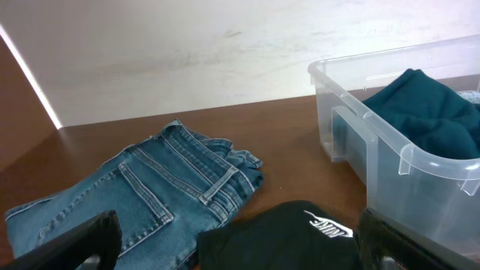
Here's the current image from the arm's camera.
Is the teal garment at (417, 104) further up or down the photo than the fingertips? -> In the photo, the teal garment at (417, 104) appears further up.
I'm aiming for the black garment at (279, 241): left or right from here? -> Right, judging by the image.
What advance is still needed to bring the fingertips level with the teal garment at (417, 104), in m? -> Roughly 0.253 m.
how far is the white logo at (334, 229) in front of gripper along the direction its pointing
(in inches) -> Around 3.5 in to go.
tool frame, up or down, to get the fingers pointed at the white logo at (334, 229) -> For pointing at the white logo at (334, 229), the required vertical shift in the gripper frame is down.
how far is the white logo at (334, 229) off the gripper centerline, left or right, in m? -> 0.085 m to the right, approximately.
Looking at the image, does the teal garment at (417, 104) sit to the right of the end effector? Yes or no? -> yes
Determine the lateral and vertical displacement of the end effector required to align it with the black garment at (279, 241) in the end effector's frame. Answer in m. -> Shift 0.037 m to the right and 0.115 m down.
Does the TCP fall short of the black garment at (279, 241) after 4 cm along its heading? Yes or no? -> yes
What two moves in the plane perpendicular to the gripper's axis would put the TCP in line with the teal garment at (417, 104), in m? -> The alignment correction needed for the teal garment at (417, 104) in the tool frame is 0.248 m to the right and 0.038 m down.
